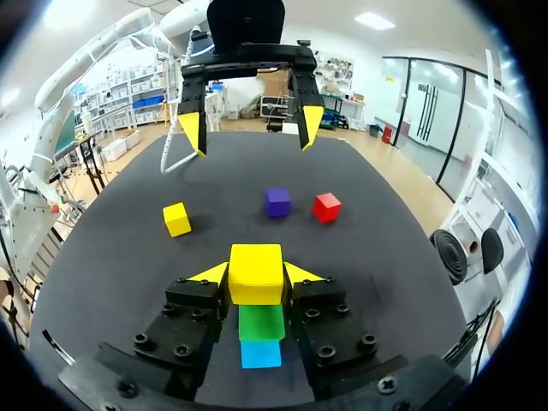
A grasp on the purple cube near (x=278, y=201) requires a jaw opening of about 3 cm.
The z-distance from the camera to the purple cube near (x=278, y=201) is 25 cm.
